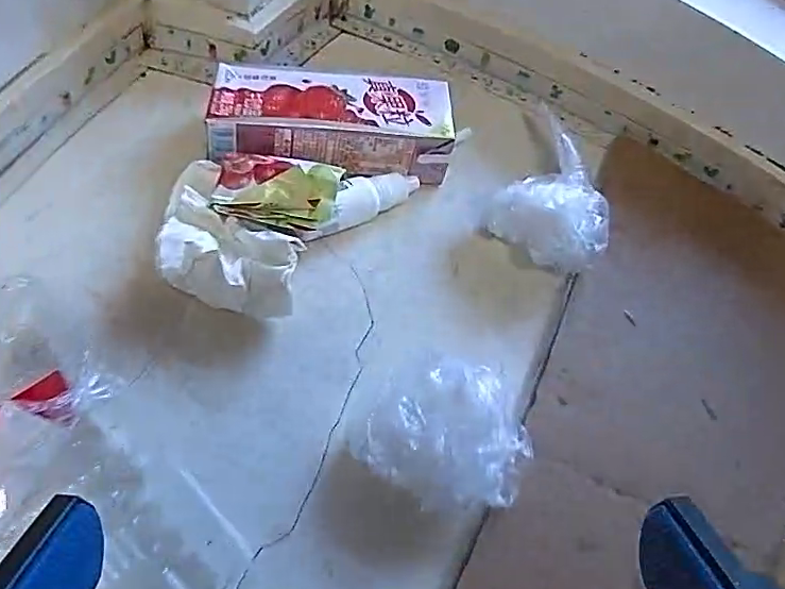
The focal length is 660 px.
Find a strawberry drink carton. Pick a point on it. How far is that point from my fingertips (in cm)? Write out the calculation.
Where the fingertips would meet: at (360, 492), depth ≈ 13.1 cm
Strawberry drink carton: at (369, 124), depth ≈ 34.1 cm
Ahead = object depth − fingertip depth = 34.1 − 13.1 = 21.0 cm
Right of the fingertips ≈ 0.4 cm
Down from the fingertips ≈ -13.9 cm
Distance = √(ahead² + right² + down²) = √(21.0² + 0.4² + (-13.9)²) = 25.2 cm
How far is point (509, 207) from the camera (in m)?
0.329
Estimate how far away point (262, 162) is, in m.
0.321
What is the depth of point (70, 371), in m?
0.291
